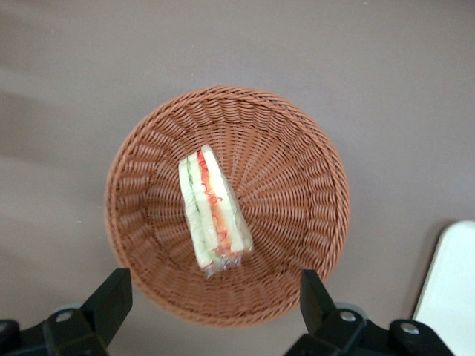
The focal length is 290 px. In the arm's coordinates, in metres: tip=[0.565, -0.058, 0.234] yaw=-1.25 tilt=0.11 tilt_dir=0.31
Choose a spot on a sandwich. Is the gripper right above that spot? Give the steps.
Sandwich: pixel (214, 215)
Where the gripper would land: (226, 229)
Gap right in the picture ≈ -0.013 m
Gap up in the picture ≈ 0.012 m
Picture right, in the arm's axes = (cos(yaw), sin(yaw)) = (cos(-1.25), sin(-1.25)) = (0.315, -0.949)
Picture up, in the arm's axes = (-sin(yaw), cos(yaw)) = (0.949, 0.315)
Move = gap right × picture right + gap up × picture up = -0.013 × (0.315, -0.949) + 0.012 × (0.949, 0.315) = (0.007, 0.016) m
New position = tip + move = (0.565, -0.058) + (0.007, 0.016) = (0.572, -0.042) m
Distance to move = √(0.007² + 0.016²) = 0.017 m
Lined up (within 0.02 m)? 0.017 < 0.02, so yes
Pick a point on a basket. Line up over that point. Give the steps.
Basket: pixel (312, 193)
Where the gripper would land: (226, 229)
Gap right in the picture ≈ 0.109 m
Gap up in the picture ≈ 0.024 m
Picture right, in the arm's axes = (cos(yaw), sin(yaw)) = (cos(-1.25), sin(-1.25)) = (0.315, -0.949)
Picture up, in the arm's axes = (-sin(yaw), cos(yaw)) = (0.949, 0.315)
Move = gap right × picture right + gap up × picture up = 0.109 × (0.315, -0.949) + 0.024 × (0.949, 0.315) = (0.057, -0.096) m
New position = tip + move = (0.565, -0.058) + (0.057, -0.096) = (0.622, -0.154) m
Distance to move = √(0.057² + (-0.096)²) = 0.112 m
Lined up to begin with (within 0.02 m)? 0.112 ≥ 0.02, so no
